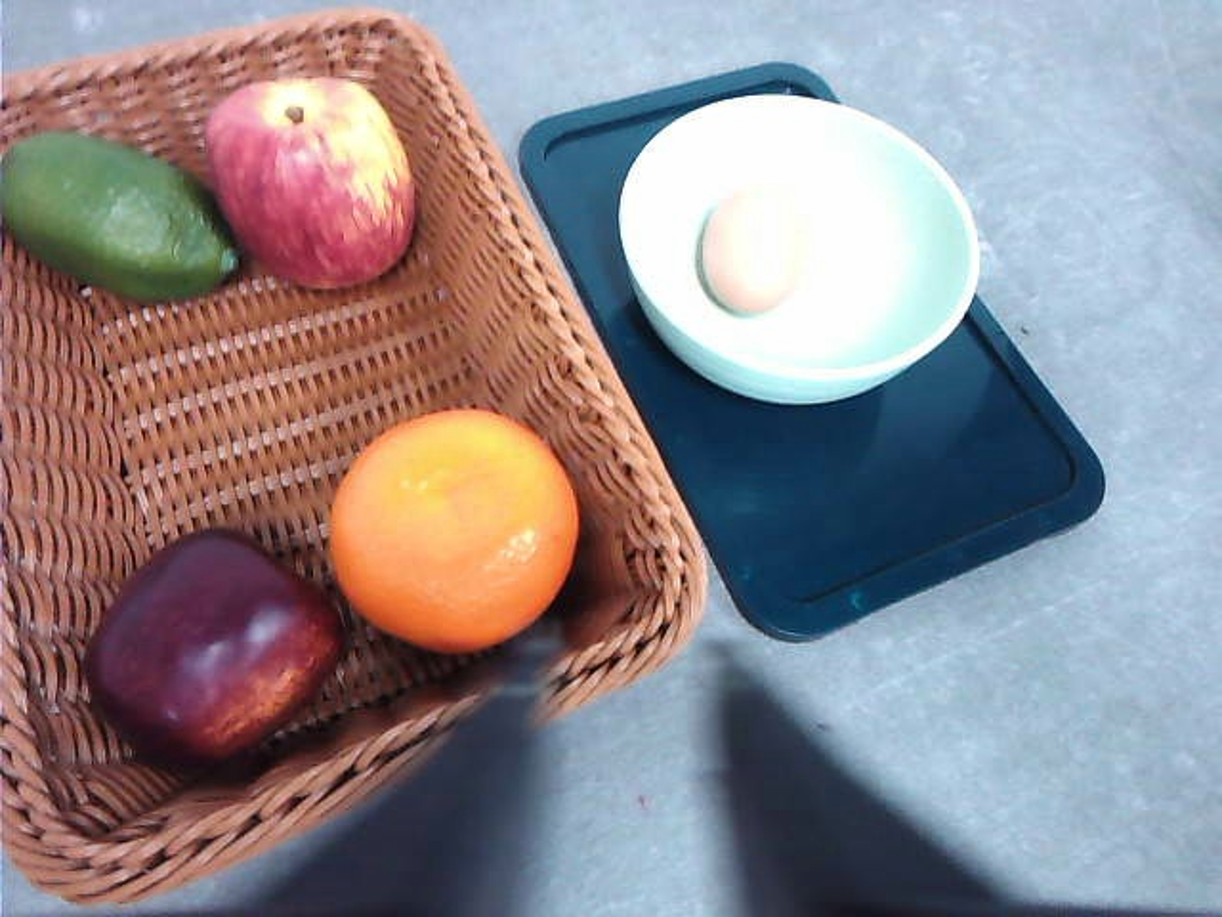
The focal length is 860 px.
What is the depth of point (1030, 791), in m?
0.299
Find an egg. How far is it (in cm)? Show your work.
Position in the image: (751, 251)
Edge pixels: (751, 193), (751, 314)
Apparent span = 314 - 193 = 121 px
Real span ≈ 5.4 cm
Depth = focal length * real span / apparent span = 860 * 5.4 / 121 = 38.4 cm
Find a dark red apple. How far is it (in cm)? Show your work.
Position in the image: (207, 646)
Edge pixels: (133, 575), (283, 724)
Apparent span = sqrt((283 - 133)^2 + (724 - 575)^2) = 211 px
Real span ≈ 5.8 cm
Depth = focal length * real span / apparent span = 860 * 5.8 / 211 = 23.6 cm
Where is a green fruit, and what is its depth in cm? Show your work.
Position in the image: (109, 214)
Edge pixels: (93, 284), (144, 151)
Apparent span = sqrt((144 - 93)^2 + (284 - 151)^2) = 142 px
Real span ≈ 5.2 cm
Depth = focal length * real span / apparent span = 860 * 5.2 / 142 = 31.5 cm
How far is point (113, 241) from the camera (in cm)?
30.5
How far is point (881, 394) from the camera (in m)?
0.367
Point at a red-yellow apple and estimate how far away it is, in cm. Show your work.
Position in the image: (312, 176)
Edge pixels: (303, 79), (321, 286)
Apparent span = sqrt((321 - 303)^2 + (286 - 79)^2) = 208 px
Real span ≈ 7.4 cm
Depth = focal length * real span / apparent span = 860 * 7.4 / 208 = 30.6 cm
